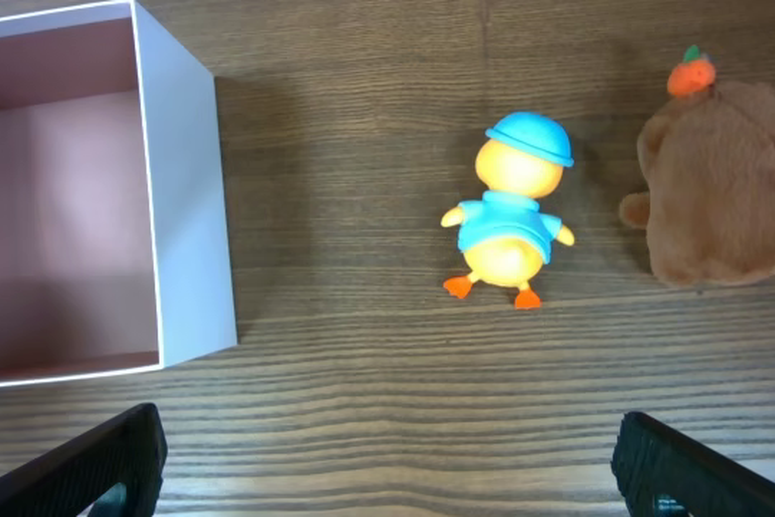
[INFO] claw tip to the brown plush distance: 22 cm
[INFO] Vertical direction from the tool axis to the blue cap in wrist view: Up
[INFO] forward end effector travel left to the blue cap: 20 cm
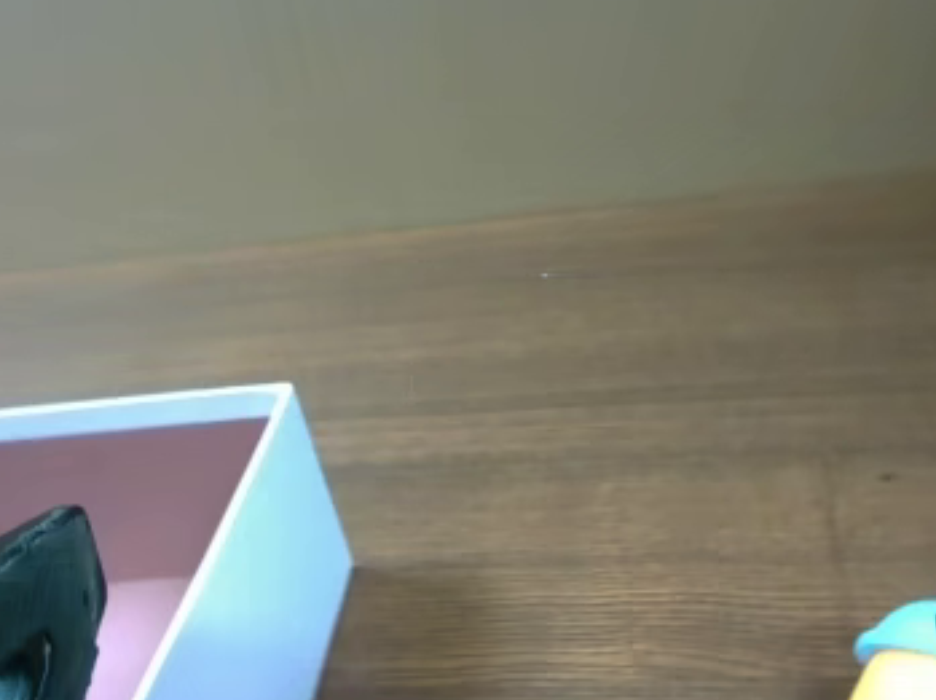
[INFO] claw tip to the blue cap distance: 19 cm
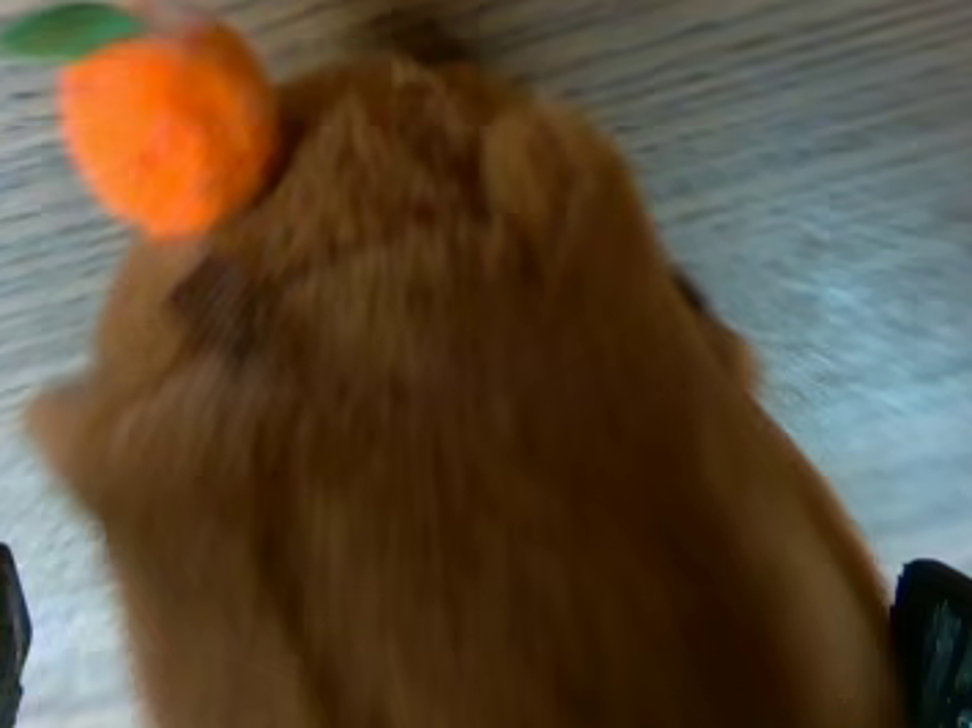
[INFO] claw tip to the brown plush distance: 2 cm
